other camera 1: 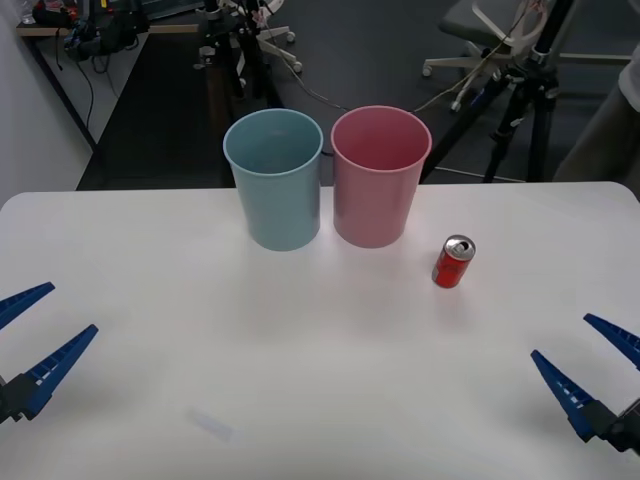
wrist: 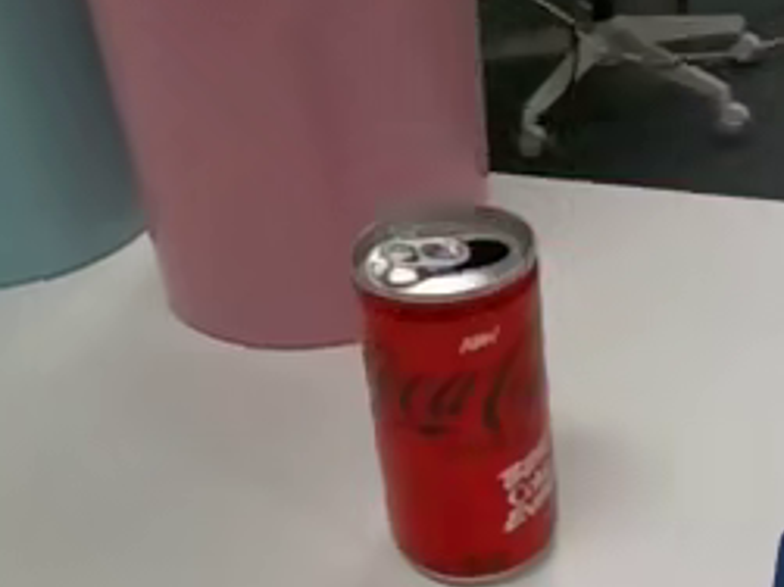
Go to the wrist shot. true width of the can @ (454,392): 4.9 centimetres
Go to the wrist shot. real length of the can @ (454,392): 11.1 centimetres
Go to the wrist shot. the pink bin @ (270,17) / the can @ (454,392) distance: 16.0 centimetres
